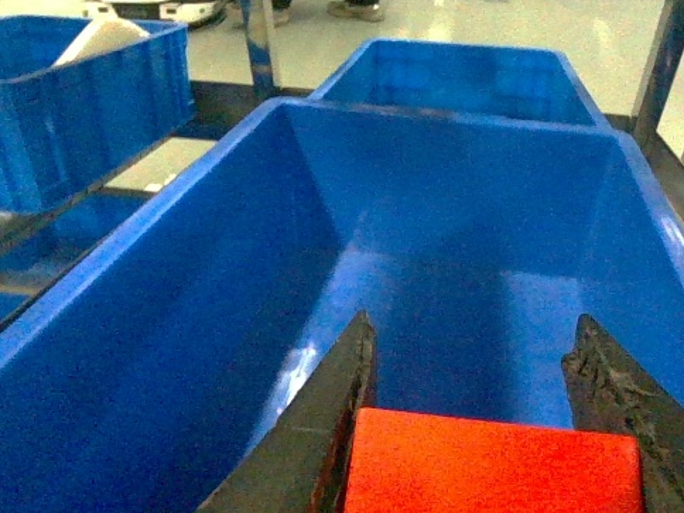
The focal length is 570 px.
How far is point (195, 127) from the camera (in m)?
1.033
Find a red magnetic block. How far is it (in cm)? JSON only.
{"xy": [426, 472], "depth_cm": 6.5}
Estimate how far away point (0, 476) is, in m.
0.249
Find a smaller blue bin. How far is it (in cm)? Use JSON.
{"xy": [519, 84], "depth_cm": 93.5}
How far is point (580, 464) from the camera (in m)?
0.073
